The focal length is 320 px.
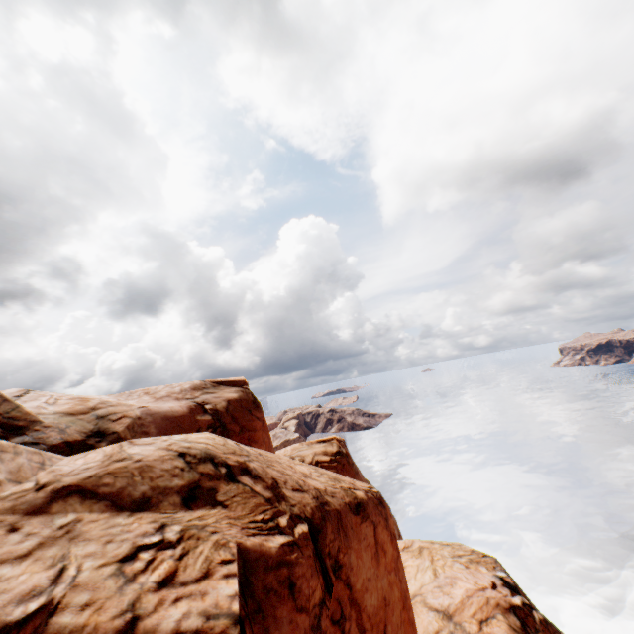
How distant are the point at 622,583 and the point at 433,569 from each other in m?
32.9

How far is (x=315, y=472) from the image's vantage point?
1427cm

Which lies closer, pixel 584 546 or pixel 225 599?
pixel 225 599

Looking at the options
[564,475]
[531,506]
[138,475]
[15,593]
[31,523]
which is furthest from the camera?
[564,475]

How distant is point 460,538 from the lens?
45.9 metres

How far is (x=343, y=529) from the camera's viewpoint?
432 inches

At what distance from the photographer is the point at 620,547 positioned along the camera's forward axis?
3791cm

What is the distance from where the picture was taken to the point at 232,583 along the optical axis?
5969 mm

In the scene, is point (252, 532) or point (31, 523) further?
point (252, 532)

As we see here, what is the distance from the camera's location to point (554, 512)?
47.4m

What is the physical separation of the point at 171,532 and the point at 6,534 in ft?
9.45

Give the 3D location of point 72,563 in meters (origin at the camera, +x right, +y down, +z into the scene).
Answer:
(-4.31, 4.35, 5.60)

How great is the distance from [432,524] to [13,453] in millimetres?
58449

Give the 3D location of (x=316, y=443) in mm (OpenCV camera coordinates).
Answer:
(-58, 14705, 36906)

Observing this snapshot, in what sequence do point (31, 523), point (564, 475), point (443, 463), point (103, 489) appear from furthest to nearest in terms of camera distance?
point (443, 463), point (564, 475), point (103, 489), point (31, 523)

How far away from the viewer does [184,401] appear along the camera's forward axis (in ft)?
56.1

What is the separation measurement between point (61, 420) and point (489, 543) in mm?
53495

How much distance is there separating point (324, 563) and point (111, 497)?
598cm

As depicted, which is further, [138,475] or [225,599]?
[138,475]

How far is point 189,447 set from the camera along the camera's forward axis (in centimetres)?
1014

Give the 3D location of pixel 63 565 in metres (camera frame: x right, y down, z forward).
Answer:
(-4.41, 4.32, 5.52)

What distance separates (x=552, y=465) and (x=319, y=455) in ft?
187

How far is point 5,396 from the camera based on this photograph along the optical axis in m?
10.3
